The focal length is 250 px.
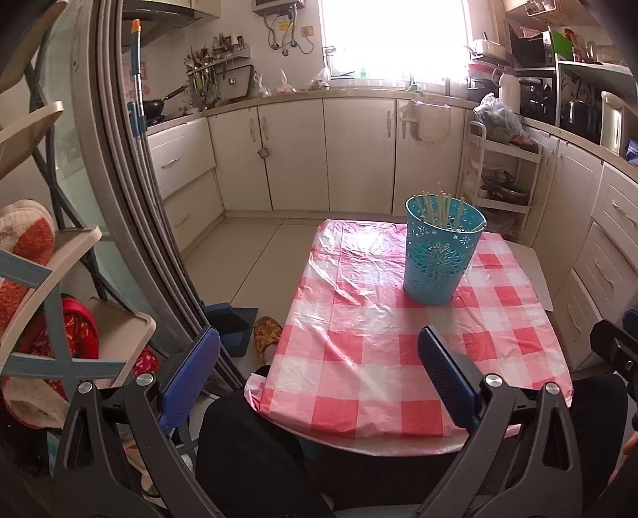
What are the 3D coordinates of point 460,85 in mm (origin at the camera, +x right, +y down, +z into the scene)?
(1014, -1232, 1187)

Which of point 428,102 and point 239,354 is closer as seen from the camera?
point 239,354

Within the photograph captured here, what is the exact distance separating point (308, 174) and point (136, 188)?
44.05 inches

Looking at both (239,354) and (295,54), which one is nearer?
(239,354)

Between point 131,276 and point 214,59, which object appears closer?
point 131,276

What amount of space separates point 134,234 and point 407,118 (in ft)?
3.765

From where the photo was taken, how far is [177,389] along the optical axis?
0.067 metres

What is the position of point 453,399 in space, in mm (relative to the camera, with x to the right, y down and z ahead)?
(50, 51, 69)

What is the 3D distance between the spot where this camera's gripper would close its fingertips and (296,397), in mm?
207

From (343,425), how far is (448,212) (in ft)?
1.197

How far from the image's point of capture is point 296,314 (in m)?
0.397

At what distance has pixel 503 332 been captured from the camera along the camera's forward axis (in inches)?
12.45

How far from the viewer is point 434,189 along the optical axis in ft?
3.959

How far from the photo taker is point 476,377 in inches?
2.65

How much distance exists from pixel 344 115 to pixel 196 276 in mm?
1131

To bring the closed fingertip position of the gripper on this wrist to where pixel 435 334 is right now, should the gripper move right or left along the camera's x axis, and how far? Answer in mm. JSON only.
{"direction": "right", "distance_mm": 53}

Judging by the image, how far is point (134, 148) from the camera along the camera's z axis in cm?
27.9

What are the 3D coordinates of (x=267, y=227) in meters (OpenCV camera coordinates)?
(-0.310, -0.195, 1.509)

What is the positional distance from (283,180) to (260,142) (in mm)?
272

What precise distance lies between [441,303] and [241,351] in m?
0.664

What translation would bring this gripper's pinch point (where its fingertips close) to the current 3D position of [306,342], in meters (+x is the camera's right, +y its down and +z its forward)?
(-0.016, 0.091, 0.221)

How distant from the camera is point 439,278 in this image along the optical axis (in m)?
0.349

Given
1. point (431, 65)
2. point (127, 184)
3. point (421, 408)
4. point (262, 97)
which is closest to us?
point (421, 408)

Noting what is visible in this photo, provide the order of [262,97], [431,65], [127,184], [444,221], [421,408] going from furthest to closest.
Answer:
[431,65] > [262,97] > [444,221] > [127,184] > [421,408]

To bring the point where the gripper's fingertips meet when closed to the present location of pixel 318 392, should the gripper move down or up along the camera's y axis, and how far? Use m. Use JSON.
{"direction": "down", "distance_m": 0.138}

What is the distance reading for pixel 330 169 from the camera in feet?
4.233

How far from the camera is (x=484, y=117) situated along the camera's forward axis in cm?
75.2
